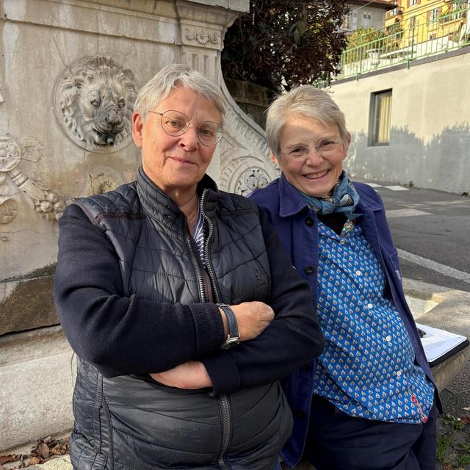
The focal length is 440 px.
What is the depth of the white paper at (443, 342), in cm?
242.0
